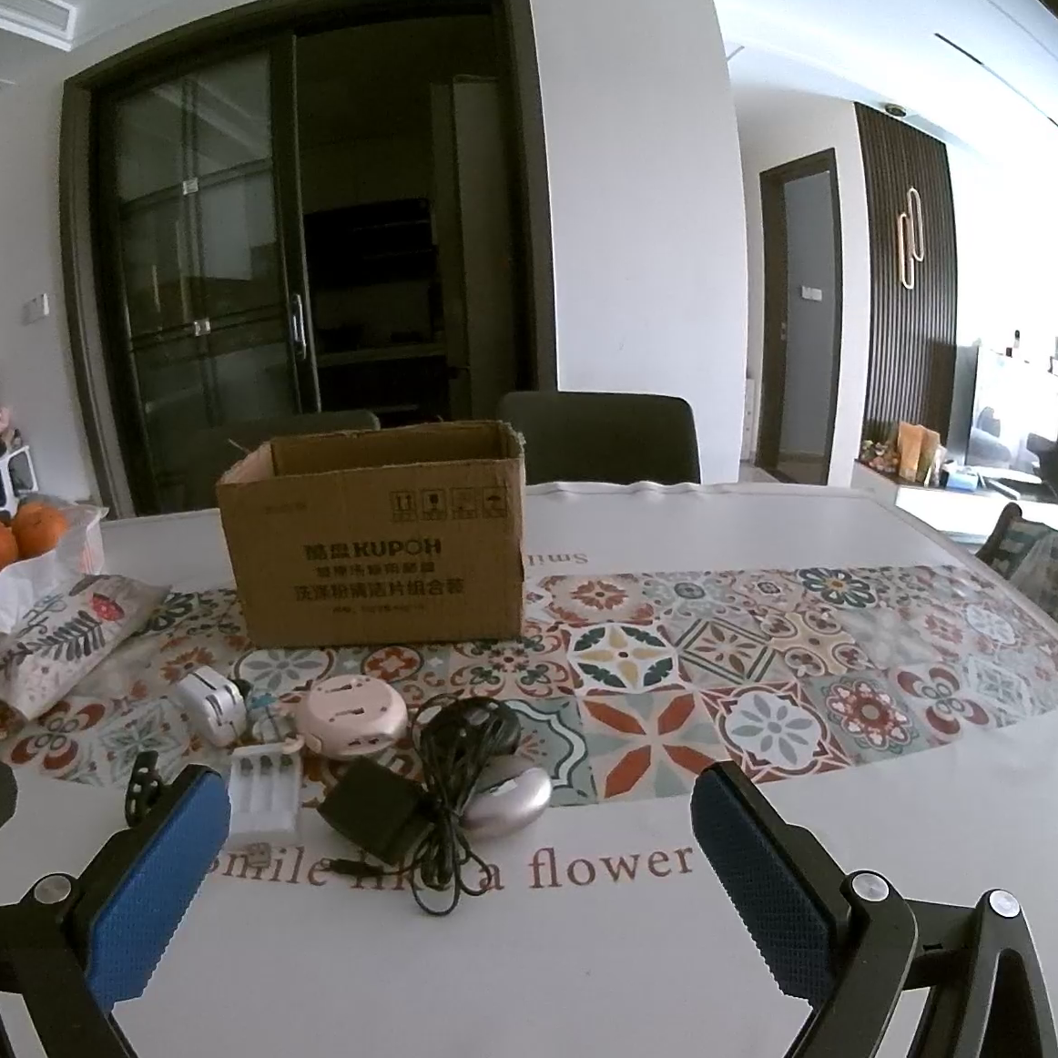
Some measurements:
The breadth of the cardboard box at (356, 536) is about 219 millimetres.
